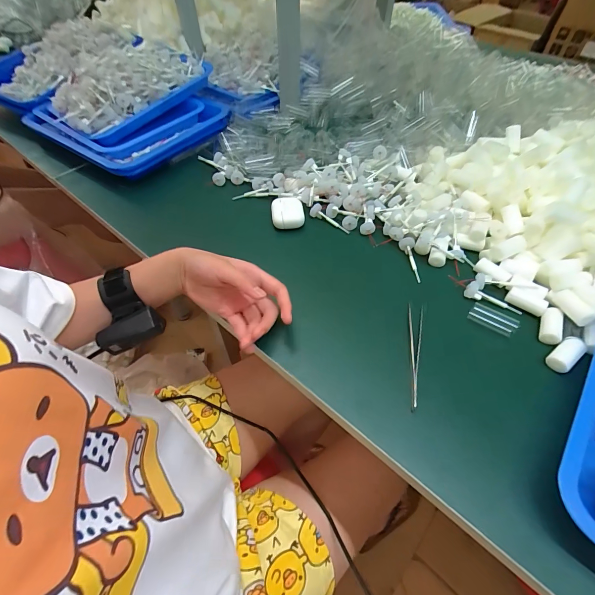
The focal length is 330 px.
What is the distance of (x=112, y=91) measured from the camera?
58.7 centimetres

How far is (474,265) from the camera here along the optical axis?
428 millimetres

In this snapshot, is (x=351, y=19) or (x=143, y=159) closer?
(x=143, y=159)

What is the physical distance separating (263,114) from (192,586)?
730 millimetres

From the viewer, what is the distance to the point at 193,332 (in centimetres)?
128.2

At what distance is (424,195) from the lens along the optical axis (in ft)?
1.58

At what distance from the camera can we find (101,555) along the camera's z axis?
0.21 m

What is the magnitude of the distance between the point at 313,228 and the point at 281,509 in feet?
1.33

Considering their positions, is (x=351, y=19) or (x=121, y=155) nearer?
(x=121, y=155)

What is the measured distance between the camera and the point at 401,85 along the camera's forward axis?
0.67m

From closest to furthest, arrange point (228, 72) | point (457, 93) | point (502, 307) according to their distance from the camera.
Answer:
point (502, 307) → point (457, 93) → point (228, 72)

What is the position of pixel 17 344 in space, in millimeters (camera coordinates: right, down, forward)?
(-177, 30, 209)

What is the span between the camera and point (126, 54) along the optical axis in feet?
2.03

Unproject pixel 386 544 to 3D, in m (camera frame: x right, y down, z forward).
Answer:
(0.229, 0.634, 0.847)

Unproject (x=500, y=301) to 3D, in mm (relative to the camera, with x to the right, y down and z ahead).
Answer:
(246, 5, 400)

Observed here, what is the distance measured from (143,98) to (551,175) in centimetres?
68.2

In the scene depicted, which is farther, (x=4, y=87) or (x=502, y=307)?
(x=4, y=87)

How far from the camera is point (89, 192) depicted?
61.5 cm

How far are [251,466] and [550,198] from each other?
574 millimetres

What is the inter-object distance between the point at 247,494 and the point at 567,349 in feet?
1.48

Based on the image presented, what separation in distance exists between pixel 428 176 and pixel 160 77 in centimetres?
52.6

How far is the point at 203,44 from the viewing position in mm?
798

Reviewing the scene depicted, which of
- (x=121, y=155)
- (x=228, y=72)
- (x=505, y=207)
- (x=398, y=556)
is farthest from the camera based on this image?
(x=398, y=556)
